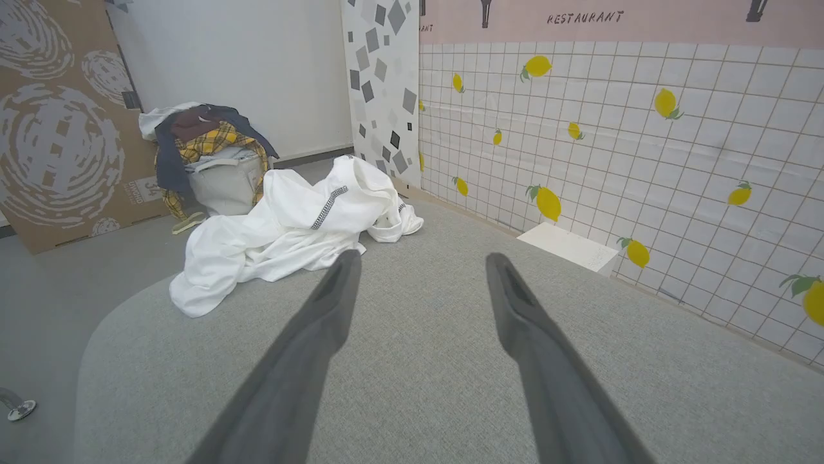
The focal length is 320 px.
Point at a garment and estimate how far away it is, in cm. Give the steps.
Location: (290, 232)
Endpoints: (185, 262), (392, 183)
Span in pixels = √((392 − 185)² + (262 − 183)²) = 222 px
Real span ≈ 27.1 cm
Depth = focal length × real span / span in pixels = 320 × 27.1 / 222 = 39.1 cm
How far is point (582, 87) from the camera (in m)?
0.77
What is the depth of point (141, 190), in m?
1.32
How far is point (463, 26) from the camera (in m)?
0.96
